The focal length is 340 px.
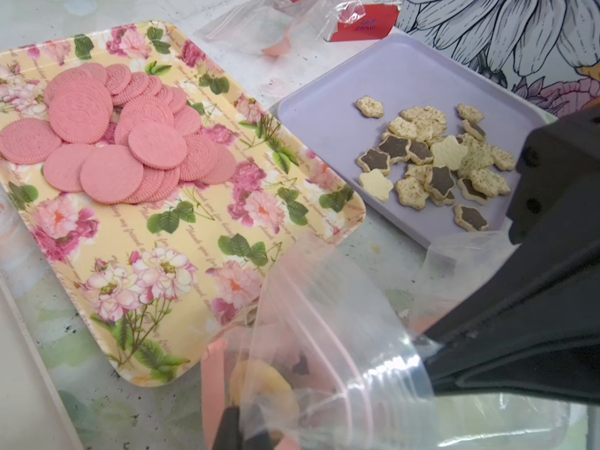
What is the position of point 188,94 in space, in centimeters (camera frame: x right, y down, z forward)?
(-10.9, -11.7, 31.8)

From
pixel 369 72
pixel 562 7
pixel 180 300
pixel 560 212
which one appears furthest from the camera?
pixel 562 7

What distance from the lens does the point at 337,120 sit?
1.198ft

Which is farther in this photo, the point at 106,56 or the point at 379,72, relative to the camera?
the point at 379,72

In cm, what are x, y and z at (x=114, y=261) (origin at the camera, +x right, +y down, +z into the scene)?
(-11.9, 2.2, 20.3)

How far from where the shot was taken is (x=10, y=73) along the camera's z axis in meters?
0.263

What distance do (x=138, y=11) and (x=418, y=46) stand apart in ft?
1.233

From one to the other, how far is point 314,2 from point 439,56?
0.654 ft

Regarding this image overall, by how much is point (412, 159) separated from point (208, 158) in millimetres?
199

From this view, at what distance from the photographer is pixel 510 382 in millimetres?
127

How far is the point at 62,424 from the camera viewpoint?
0.149 m

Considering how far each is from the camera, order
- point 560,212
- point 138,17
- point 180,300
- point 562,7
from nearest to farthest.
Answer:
point 560,212, point 180,300, point 138,17, point 562,7

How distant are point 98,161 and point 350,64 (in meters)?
0.321

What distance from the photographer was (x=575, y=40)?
1.810 ft

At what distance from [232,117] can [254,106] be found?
2.3 centimetres

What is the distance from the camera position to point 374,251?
28.2 centimetres

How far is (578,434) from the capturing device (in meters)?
0.248

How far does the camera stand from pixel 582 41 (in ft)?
1.802

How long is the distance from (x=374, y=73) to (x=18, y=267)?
42.1 centimetres

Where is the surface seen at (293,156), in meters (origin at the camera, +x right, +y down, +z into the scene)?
(-0.008, -0.057, 0.309)

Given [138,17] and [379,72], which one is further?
[379,72]

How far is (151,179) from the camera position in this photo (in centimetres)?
23.2
